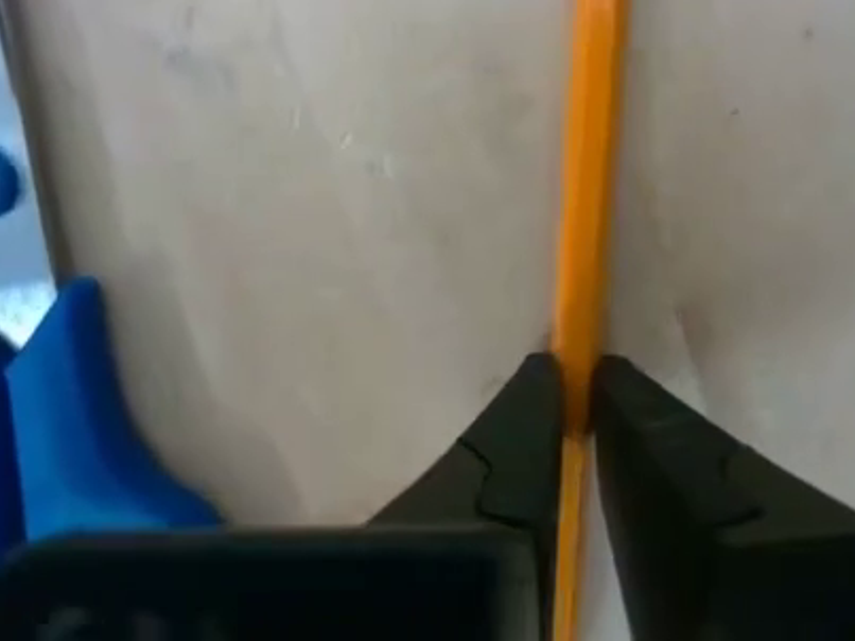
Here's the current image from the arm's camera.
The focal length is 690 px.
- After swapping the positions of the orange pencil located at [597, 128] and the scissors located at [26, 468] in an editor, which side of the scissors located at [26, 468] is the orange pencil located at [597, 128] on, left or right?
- left
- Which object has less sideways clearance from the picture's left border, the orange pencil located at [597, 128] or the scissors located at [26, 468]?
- the scissors
